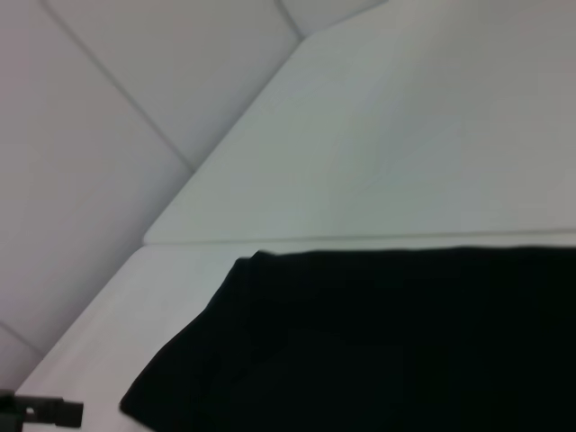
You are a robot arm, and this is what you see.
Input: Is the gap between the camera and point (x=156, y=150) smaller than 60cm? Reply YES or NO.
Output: NO
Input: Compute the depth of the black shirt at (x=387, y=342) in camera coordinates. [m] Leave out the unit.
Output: 0.410
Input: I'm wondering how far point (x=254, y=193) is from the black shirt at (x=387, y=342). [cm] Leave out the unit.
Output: 39.5
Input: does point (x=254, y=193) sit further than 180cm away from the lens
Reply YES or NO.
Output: NO
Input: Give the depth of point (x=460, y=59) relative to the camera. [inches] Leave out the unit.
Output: 27.1
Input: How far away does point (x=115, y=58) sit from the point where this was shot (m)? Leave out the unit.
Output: 0.923
